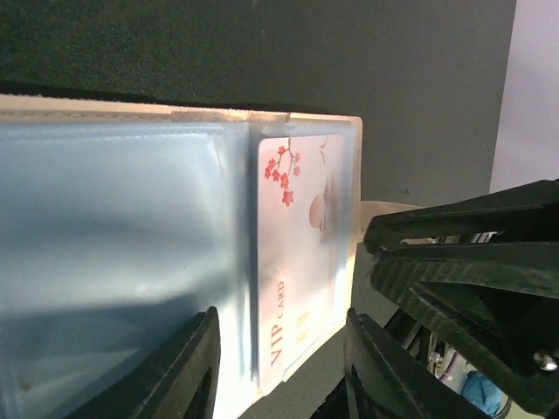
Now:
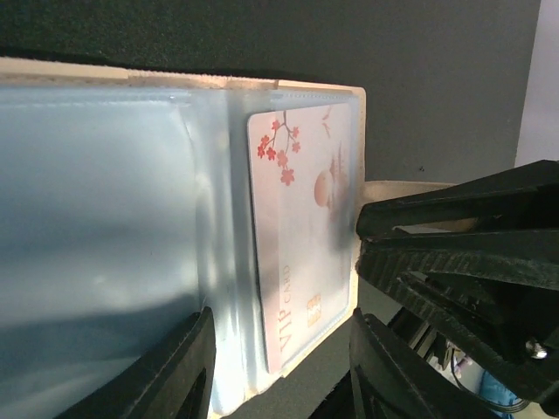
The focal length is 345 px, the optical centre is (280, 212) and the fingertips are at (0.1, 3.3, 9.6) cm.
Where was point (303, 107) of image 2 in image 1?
[305, 136]
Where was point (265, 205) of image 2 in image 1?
[267, 222]
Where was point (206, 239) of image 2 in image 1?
[222, 249]
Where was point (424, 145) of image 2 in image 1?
[409, 169]
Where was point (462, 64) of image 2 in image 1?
[443, 95]
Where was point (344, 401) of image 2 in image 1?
[336, 410]
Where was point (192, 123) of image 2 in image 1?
[223, 152]
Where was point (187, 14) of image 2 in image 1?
[213, 57]
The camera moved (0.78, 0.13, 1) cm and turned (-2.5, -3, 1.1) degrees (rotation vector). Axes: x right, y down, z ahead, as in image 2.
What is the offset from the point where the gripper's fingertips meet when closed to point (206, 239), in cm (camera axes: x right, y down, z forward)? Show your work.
In image 1: (222, 249)
Lens distortion: small
Corrected for the turn = (222, 249) rotated by (2.5, 3, -1.1) degrees = (241, 235)
Disparity in x = 241 - 206 = 35 px
Pixels from centre = 241 - 280 = -39 px
Depth = (focal length * move right - pixels from centre * move ahead) / disparity = (345 * 0.78 - (-39) * 1) / 35 = (269.1 - (-39)) / 35 = 308.1 / 35 = 8.8 cm
Right of the camera = (x - centre x) * depth / focal length = (206 - 280) * 8.8 / 345 = -1.9 cm
Down from the camera = (y - centre y) * depth / focal length = (239 - 212) * 8.8 / 345 = 0.7 cm
From the fingertips = (right, down, depth) - fingertips = (-1.9, 0.7, 8.8) - (0.1, 3.3, 9.6) = (-2.0, -2.6, -0.8) cm
Is that point where the fingertips would close? no
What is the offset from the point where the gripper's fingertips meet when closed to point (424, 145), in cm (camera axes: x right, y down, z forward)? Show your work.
In image 1: (409, 169)
Lens distortion: small
Corrected for the turn = (409, 169) rotated by (2.5, 3, -1.1) degrees = (430, 150)
Disparity in x = 430 - 424 = 6 px, too small to triangulate
Estimated depth: about 20.6 cm
Right of the camera = (x - centre x) * depth / focal length = (424 - 280) * 20.6 / 345 = 8.6 cm
Down from the camera = (y - centre y) * depth / focal length = (145 - 212) * 20.6 / 345 = -4.0 cm
From the fingertips = (right, down, depth) - fingertips = (8.6, -4.0, 20.6) - (0.1, 3.3, 9.6) = (8.5, -7.3, 11.0) cm
Is that point where the fingertips would close? no
